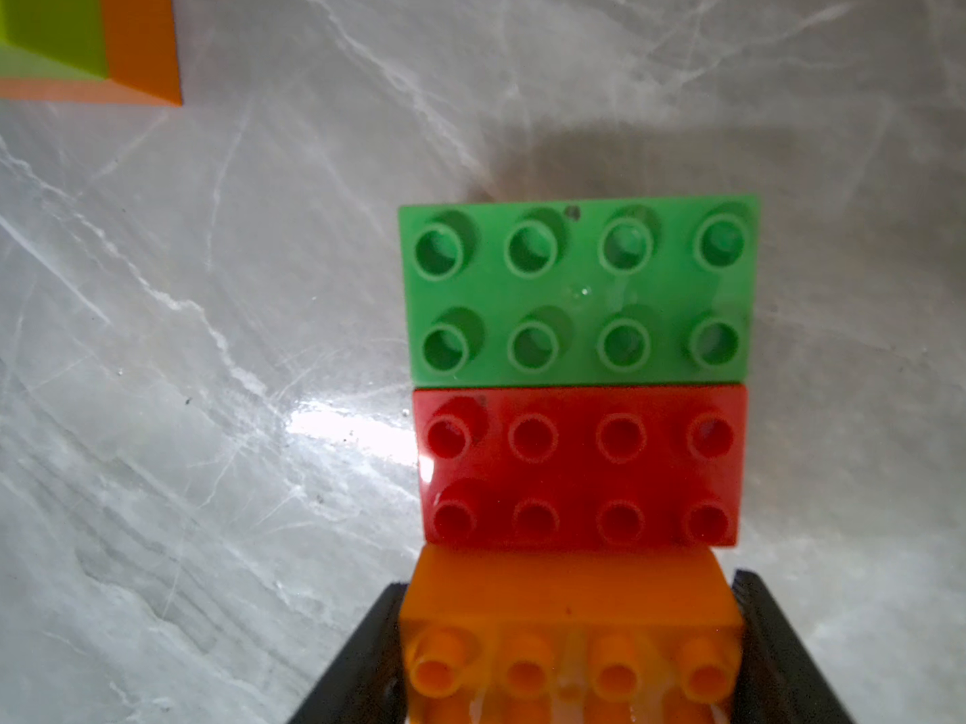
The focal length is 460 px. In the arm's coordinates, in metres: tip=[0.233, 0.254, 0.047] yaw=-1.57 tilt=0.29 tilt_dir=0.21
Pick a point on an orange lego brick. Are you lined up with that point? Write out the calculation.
Orange lego brick: at (564, 601)
Spot straight below the gripper: (539, 610)
Error right in the picture ≈ 0.005 m
Error up in the picture ≈ 0.010 m
Picture right, in the arm's axes = (cos(yaw), sin(yaw)) = (cos(-1.57), sin(-1.57)) = (0.001, -1.000)
Picture up, in the arm's axes = (-sin(yaw), cos(yaw)) = (1.000, 0.001)
Move = error right × picture right + error up × picture up = 0.005 × (0.001, -1.000) + 0.010 × (1.000, 0.001) = (0.010, -0.005) m
New position = tip + move = (0.233, 0.254) + (0.010, -0.005) = (0.243, 0.249) m
Distance to move = √(0.010² + (-0.005)²) = 0.011 m
Lined up (within 0.02 m)? 0.011 < 0.02, so yes
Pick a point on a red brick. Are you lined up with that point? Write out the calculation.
Red brick: at (582, 466)
Spot straight below the gripper: (539, 610)
Error right in the picture ≈ 0.008 m
Error up in the picture ≈ 0.032 m
Picture right, in the arm's axes = (cos(yaw), sin(yaw)) = (cos(-1.57), sin(-1.57)) = (0.001, -1.000)
Picture up, in the arm's axes = (-sin(yaw), cos(yaw)) = (1.000, 0.001)
Move = error right × picture right + error up × picture up = 0.008 × (0.001, -1.000) + 0.032 × (1.000, 0.001) = (0.032, -0.008) m
New position = tip + move = (0.233, 0.254) + (0.032, -0.008) = (0.265, 0.246) m
Distance to move = √(0.032² + (-0.008)²) = 0.033 m
Lined up (within 0.02 m)? 0.033 ≥ 0.02, so no
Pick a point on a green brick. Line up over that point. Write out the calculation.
Green brick: at (578, 291)
Spot straight below the gripper: (539, 610)
Error right in the picture ≈ 0.006 m
Error up in the picture ≈ 0.062 m
Picture right, in the arm's axes = (cos(yaw), sin(yaw)) = (cos(-1.57), sin(-1.57)) = (0.001, -1.000)
Picture up, in the arm's axes = (-sin(yaw), cos(yaw)) = (1.000, 0.001)
Move = error right × picture right + error up × picture up = 0.006 × (0.001, -1.000) + 0.062 × (1.000, 0.001) = (0.062, -0.006) m
New position = tip + move = (0.233, 0.254) + (0.062, -0.006) = (0.295, 0.248) m
Distance to move = √(0.062² + (-0.006)²) = 0.062 m
Already lined up (within 0.02 m)? 0.062 ≥ 0.02, so no
